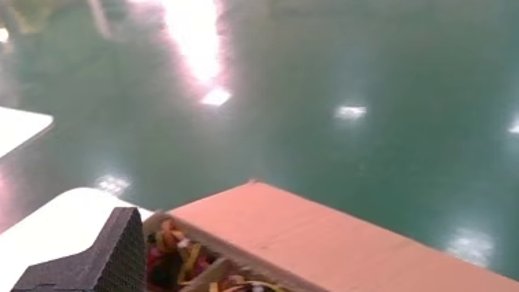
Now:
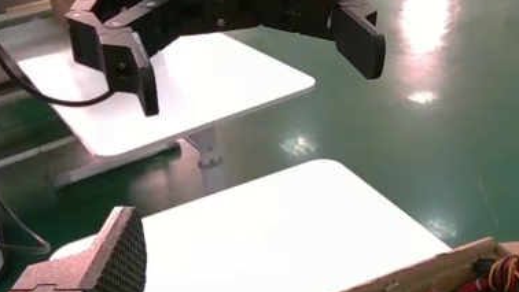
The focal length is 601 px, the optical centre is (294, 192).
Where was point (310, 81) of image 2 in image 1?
[48, 119]
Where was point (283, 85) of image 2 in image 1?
[20, 132]
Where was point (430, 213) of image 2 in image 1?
hidden
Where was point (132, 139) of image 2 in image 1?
out of view
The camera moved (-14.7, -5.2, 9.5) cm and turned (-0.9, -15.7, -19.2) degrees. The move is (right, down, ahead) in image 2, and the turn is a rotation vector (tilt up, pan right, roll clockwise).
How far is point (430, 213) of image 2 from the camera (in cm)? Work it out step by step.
Match in image 1: hidden, so can't triangulate
Depth by eye ≈ 212.7 cm
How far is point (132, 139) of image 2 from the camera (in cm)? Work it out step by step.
Match in image 1: out of view, so can't triangulate
Depth by eye ≈ 130.7 cm
